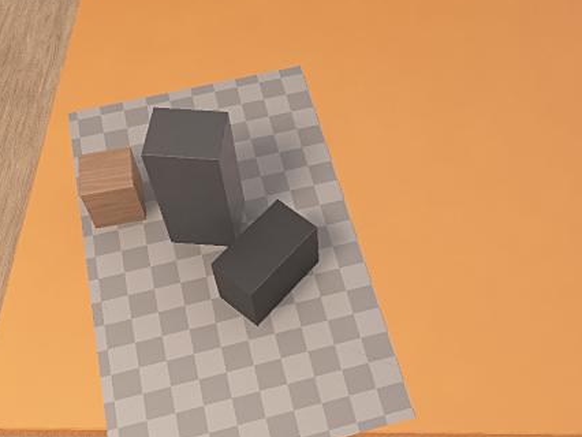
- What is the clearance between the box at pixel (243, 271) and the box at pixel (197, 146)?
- 3 centimetres
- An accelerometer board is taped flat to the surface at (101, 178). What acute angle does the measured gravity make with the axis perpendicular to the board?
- 0°
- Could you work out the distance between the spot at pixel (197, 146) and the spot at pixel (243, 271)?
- 14 centimetres
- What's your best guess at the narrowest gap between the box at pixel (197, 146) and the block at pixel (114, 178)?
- 4 centimetres
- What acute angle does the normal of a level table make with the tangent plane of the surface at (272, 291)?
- 0°
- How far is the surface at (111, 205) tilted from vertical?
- 0°
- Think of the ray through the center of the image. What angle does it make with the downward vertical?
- 32°
